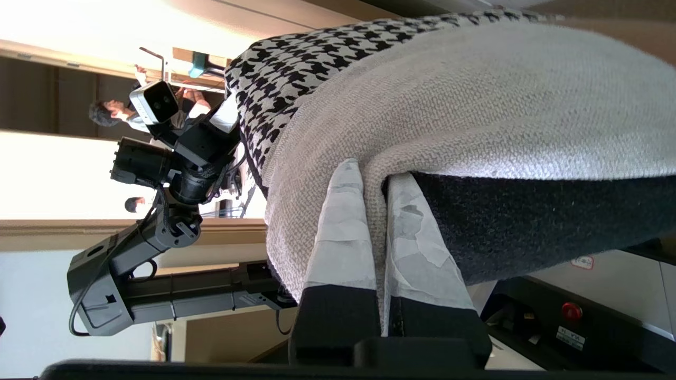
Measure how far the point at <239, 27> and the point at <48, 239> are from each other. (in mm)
935 mm.

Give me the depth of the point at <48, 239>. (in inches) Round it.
43 in.

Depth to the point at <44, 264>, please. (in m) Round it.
1.10 m.

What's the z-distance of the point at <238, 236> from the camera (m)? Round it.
1.47 m.

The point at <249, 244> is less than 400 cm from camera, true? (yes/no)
Yes.

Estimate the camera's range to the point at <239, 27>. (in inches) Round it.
34 in.

